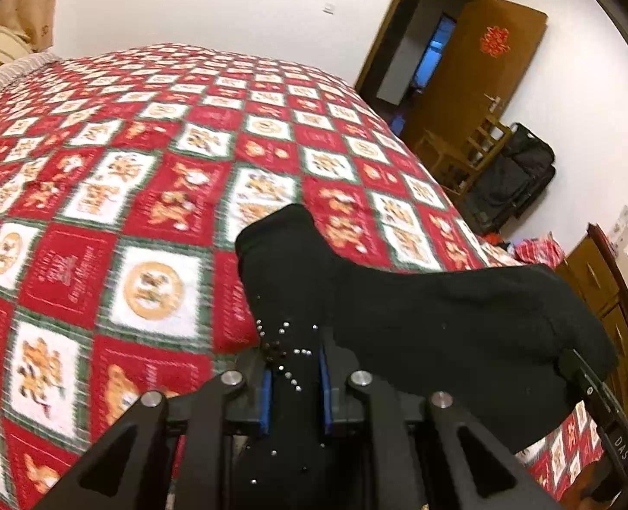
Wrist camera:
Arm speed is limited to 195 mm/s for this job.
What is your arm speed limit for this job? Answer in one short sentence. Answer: My arm speed limit is 195 mm/s.
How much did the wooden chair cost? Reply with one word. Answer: Unknown
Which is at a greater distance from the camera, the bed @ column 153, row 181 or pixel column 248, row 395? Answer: The bed @ column 153, row 181
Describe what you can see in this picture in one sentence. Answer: My gripper is holding a piece of black fabric with small shiny studs over a bed with a red, white and green patterned cover, with a brown door, a wooden chair and a black bag in the background.
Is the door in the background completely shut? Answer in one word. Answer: No
